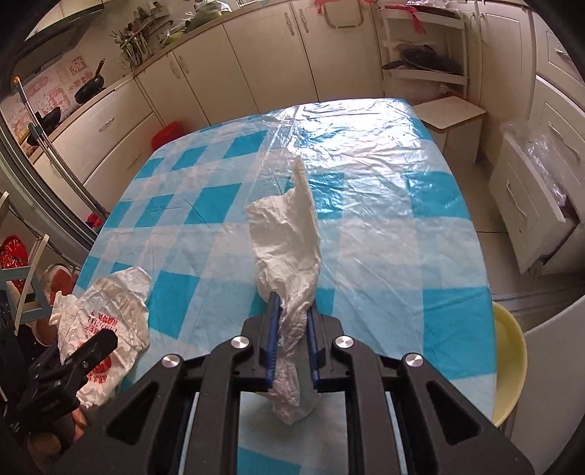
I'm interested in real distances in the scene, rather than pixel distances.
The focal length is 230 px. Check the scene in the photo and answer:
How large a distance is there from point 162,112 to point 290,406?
5.696 feet

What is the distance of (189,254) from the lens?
19.4 centimetres

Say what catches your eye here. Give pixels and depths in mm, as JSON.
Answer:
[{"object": "white crumpled tissue", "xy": [288, 236], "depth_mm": 137}]

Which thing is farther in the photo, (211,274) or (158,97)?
(158,97)

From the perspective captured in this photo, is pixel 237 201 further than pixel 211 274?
Yes

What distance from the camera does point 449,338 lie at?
97mm

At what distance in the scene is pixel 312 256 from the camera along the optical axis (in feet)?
0.415

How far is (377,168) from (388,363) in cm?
17.2

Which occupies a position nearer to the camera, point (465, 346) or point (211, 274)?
point (465, 346)

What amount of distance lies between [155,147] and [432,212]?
1586 millimetres

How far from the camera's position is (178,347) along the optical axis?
0.141 m

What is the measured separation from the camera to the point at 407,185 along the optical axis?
0.554ft

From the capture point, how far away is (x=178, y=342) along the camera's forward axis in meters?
0.143

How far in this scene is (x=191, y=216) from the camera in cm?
22.6

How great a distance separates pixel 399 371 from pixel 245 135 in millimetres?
335

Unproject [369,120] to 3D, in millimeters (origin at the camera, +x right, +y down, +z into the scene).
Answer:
(97, -158, 242)

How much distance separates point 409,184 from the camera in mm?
169

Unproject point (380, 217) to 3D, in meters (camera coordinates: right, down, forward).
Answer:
(0.066, -0.021, 0.159)
